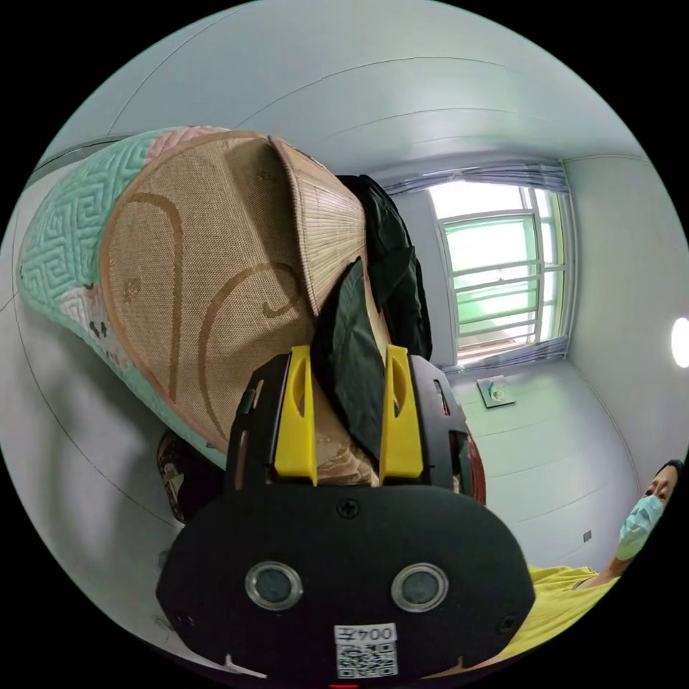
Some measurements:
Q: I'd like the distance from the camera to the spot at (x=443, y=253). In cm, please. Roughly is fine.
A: That's 198 centimeters.
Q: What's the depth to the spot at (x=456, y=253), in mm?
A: The spot at (x=456, y=253) sits about 2010 millimeters away.
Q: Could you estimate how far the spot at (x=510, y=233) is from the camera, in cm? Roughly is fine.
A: I'd say 169 centimeters.
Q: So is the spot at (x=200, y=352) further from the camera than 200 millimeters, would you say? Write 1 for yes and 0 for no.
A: 0
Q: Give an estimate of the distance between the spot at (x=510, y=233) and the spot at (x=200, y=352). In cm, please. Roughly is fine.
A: About 295 centimeters.
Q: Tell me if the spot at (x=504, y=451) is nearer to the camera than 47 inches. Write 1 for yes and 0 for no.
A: 0
